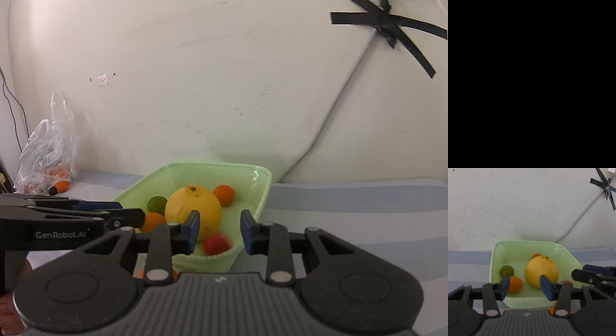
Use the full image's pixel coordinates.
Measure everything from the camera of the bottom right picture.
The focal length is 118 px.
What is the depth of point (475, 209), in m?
0.245
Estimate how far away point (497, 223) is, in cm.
28.1
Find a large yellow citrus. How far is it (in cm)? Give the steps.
Pixel: (541, 271)
Endpoints: (524, 275), (556, 264)
Span in the image = √((556 − 524)² + (275 − 264)²) = 34 px
True span ≈ 6.0 cm
Distance = focal length × true span ÷ span in the image = 118 × 6.0 ÷ 34 = 20.8 cm
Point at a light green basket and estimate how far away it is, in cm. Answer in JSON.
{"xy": [498, 252], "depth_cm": 24.4}
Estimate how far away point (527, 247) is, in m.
0.280
